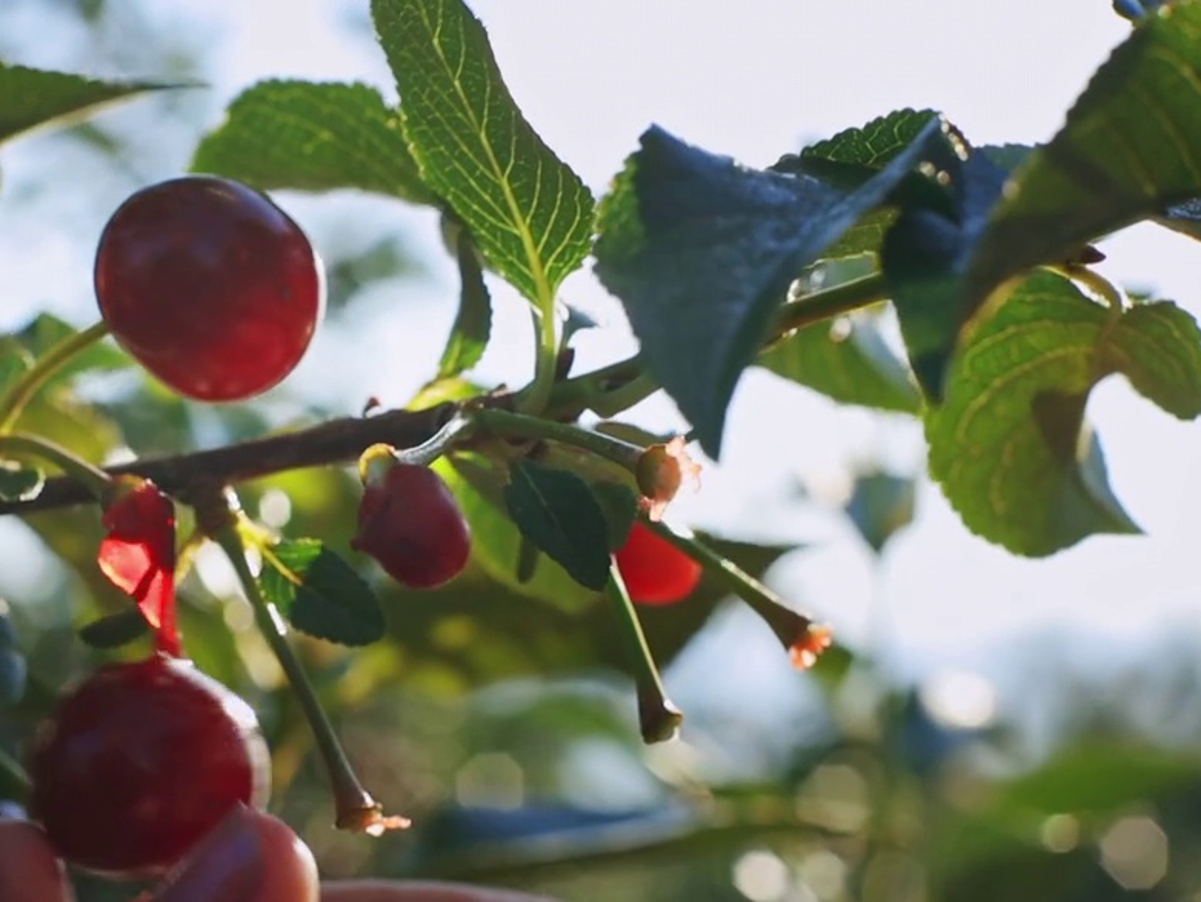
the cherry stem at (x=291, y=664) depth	190 millimetres.
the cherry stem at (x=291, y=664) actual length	27 millimetres.
